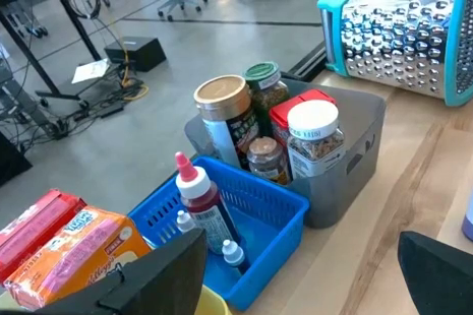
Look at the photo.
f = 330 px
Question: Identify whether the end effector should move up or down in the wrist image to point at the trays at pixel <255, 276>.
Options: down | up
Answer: down

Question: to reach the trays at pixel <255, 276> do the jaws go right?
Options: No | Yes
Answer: No

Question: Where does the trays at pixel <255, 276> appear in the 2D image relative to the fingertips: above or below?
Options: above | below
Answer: below

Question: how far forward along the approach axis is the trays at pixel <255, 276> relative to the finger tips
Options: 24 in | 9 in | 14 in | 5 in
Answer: 5 in

